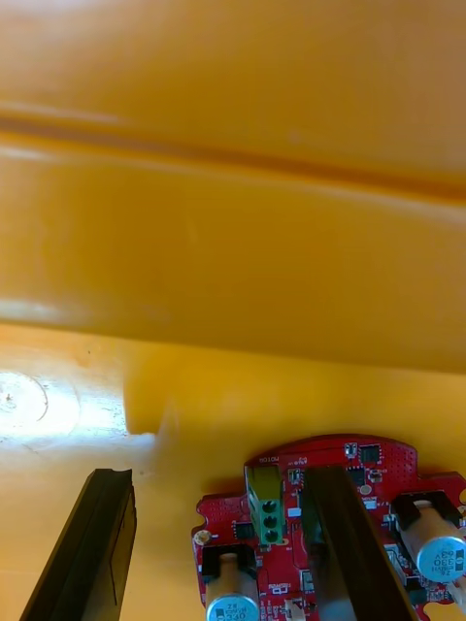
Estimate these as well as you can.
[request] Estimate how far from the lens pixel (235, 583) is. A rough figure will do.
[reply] 11 cm.
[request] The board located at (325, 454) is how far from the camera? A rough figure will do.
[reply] 12 cm.
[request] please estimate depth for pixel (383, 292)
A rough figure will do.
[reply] 10 cm.
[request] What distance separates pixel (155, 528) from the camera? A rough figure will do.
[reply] 13 cm.
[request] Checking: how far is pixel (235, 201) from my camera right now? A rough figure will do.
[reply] 10 cm.
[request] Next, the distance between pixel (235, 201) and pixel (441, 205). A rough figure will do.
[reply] 5 cm.
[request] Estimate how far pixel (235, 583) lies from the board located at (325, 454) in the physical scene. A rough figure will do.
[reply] 5 cm.
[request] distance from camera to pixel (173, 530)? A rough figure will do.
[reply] 13 cm.
